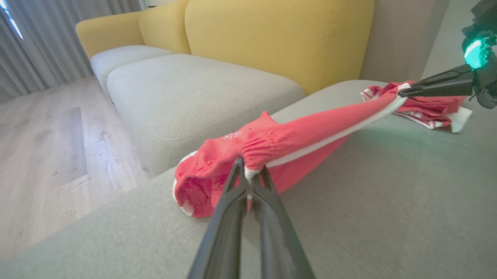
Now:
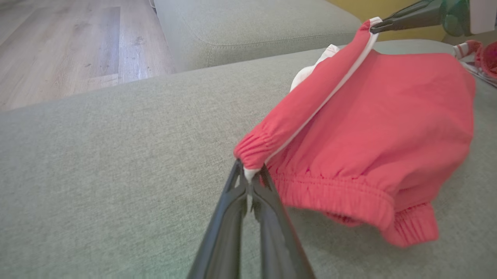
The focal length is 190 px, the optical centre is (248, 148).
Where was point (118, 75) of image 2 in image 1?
[87, 176]
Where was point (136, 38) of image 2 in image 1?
[100, 133]
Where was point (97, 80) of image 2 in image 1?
[66, 187]
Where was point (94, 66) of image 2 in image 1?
[61, 173]
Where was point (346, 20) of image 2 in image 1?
[277, 84]
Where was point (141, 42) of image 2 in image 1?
[106, 136]
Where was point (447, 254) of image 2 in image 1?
out of view
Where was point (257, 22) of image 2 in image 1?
[204, 110]
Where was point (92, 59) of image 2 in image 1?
[59, 165]
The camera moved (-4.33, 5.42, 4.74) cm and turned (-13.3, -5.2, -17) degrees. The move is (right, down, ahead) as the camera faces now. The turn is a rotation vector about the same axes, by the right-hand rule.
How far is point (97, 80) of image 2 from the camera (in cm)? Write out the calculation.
Same point in image 1: (66, 187)
Lens distortion: too large to triangulate
Estimated depth ≈ 86.0 cm
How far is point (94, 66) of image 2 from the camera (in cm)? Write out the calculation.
Same point in image 1: (61, 173)
Lens distortion: too large to triangulate
Estimated depth ≈ 93.8 cm
